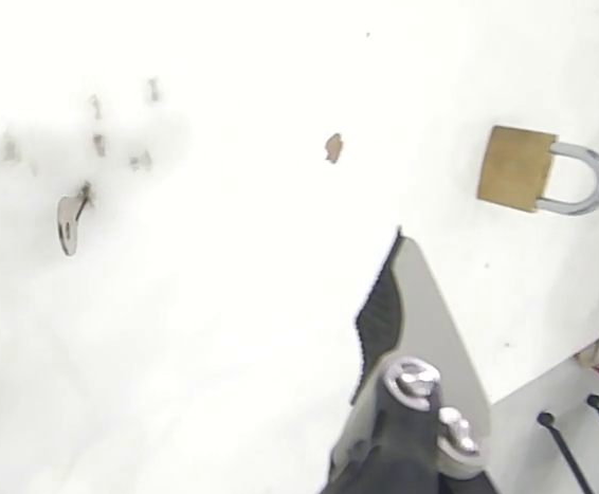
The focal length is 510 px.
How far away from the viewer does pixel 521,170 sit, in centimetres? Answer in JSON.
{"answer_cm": 32.2}
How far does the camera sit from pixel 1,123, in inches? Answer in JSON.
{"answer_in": 5.7}
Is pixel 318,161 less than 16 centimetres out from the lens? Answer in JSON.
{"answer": false}
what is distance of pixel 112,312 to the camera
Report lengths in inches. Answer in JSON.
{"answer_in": 7.9}
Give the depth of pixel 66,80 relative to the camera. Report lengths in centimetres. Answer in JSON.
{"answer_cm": 15.5}
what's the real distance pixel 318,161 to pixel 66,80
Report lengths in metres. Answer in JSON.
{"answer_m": 0.127}
